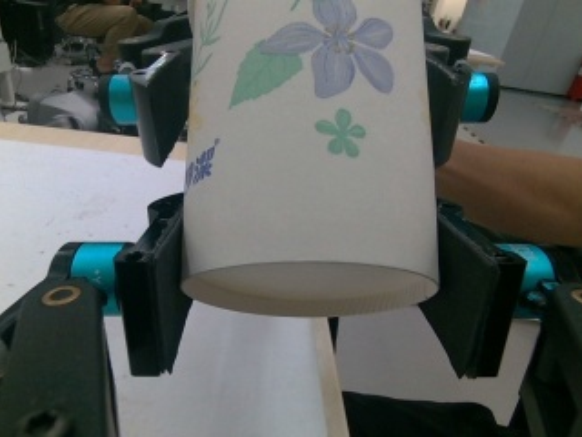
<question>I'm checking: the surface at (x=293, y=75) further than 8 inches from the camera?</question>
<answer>no</answer>
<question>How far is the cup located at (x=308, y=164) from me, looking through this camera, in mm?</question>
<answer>75 millimeters</answer>
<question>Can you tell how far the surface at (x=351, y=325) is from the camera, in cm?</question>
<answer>132.8 centimeters</answer>
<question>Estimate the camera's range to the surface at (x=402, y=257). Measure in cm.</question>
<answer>7.6 centimeters</answer>
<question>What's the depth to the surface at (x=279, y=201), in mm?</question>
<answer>73 millimeters</answer>
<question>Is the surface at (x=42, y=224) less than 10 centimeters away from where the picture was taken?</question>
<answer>no</answer>
